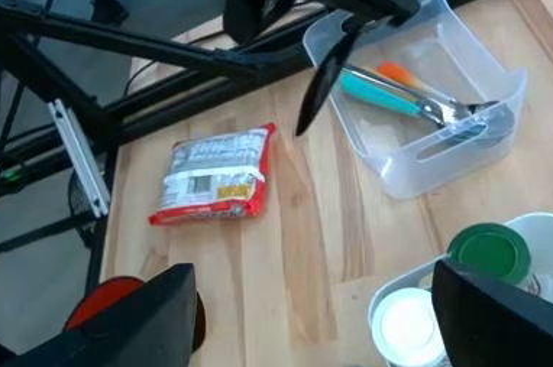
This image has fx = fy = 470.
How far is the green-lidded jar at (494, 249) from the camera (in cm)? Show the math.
Physical size ≈ 4.0 cm
Edge pixels: (458, 235), (530, 263)
Size in pixels = √((530 − 458)² + (263 − 235)²) = 77 px
Depth = focal length × physical size / size in pixels = 470 × 4.0 / 77 = 24.4 cm
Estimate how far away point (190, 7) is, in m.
2.276
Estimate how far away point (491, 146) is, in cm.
39.2
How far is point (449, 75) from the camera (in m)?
0.475
